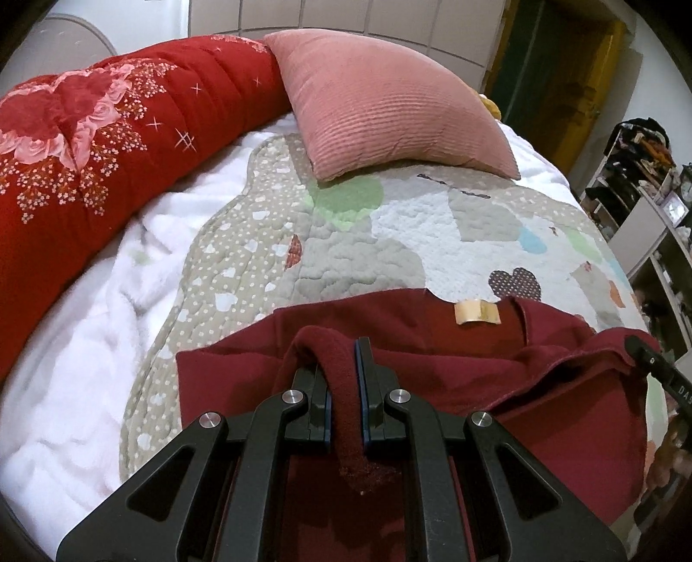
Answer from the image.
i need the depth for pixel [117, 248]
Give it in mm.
Approximately 202mm
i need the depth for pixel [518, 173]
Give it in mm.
Approximately 403mm
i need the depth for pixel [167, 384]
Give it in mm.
Approximately 141mm
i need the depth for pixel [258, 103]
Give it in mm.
Approximately 341mm
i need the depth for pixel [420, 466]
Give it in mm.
Approximately 50mm
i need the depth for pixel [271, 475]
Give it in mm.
Approximately 48mm
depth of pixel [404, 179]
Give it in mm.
Approximately 306mm
